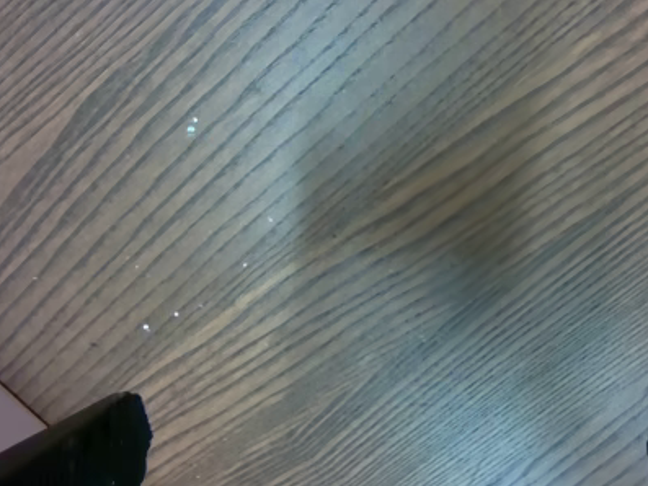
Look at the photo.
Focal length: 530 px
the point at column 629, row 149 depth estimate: 236 millimeters
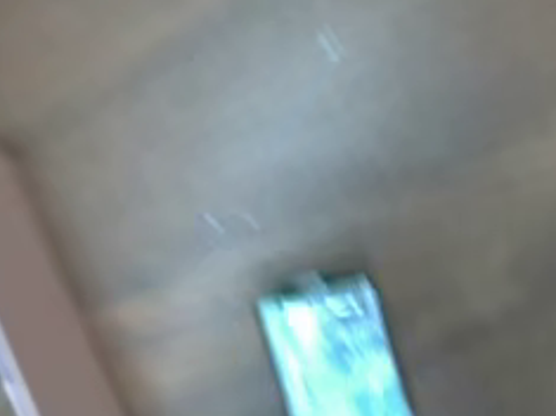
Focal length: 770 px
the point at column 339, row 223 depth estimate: 380 millimeters
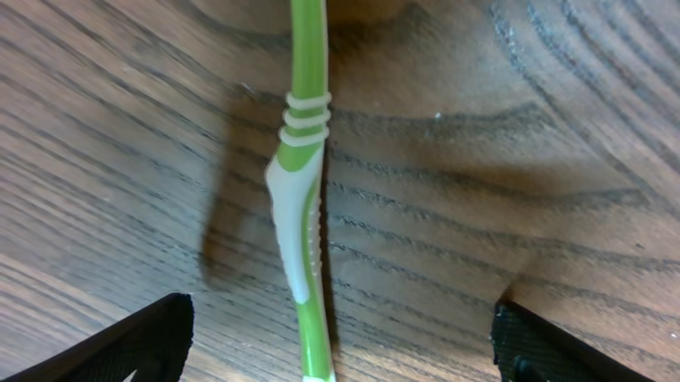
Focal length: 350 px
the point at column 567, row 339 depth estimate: 70 millimeters
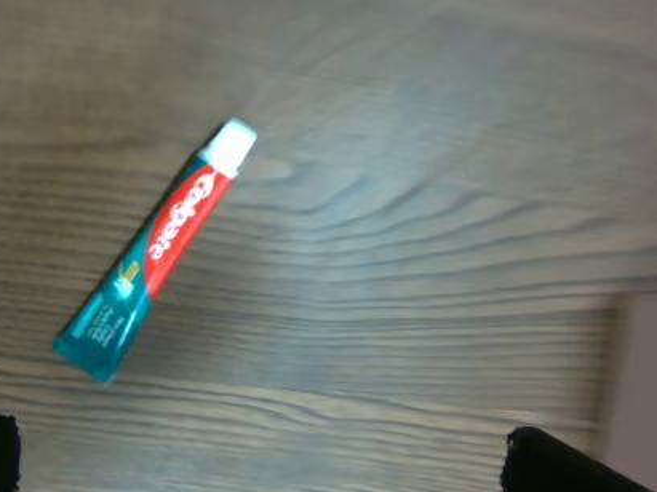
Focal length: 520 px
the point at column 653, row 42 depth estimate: 319 millimeters
